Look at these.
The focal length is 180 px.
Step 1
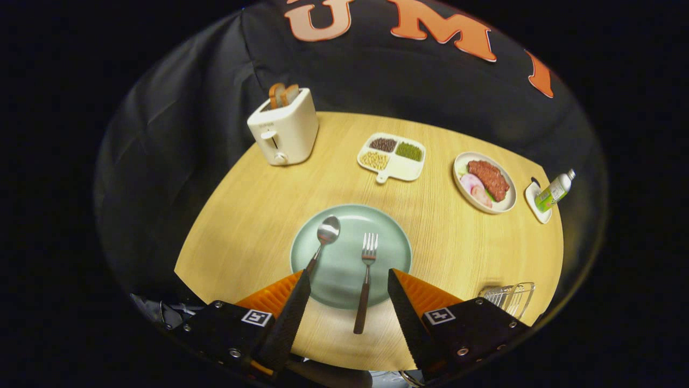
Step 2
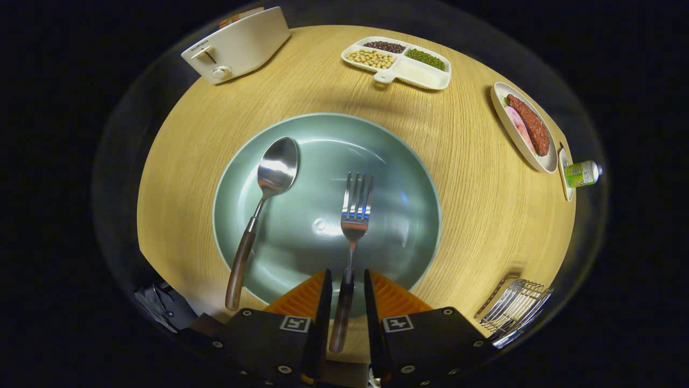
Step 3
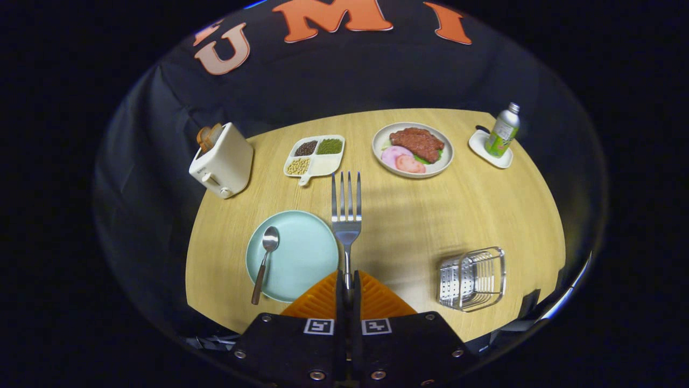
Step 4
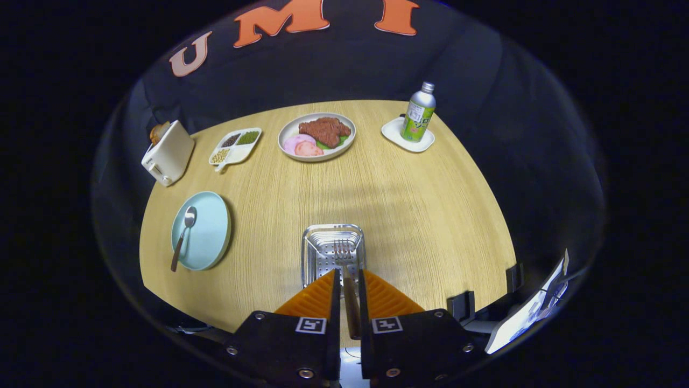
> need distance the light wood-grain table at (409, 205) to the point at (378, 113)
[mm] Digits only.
382
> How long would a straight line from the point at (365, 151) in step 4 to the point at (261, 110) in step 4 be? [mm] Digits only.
589
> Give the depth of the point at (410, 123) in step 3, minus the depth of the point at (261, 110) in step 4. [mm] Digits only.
-187
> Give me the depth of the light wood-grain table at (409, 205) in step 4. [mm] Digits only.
348
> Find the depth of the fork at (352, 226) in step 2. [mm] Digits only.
157
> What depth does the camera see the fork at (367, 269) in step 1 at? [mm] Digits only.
283
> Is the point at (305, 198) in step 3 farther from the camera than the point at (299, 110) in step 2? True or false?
True.
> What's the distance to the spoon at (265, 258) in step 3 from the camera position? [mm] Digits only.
311
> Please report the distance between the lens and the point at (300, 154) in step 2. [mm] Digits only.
165
